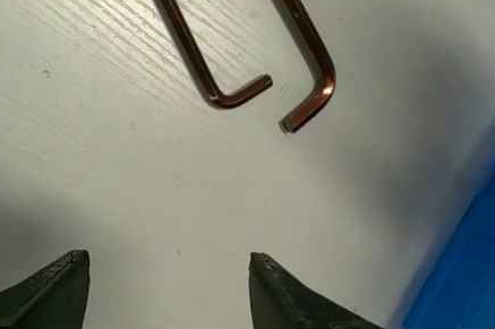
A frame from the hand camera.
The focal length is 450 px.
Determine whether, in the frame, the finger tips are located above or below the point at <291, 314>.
above
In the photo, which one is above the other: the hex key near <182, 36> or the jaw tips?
the hex key near <182, 36>
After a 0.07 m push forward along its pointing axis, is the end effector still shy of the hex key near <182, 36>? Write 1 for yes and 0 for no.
1
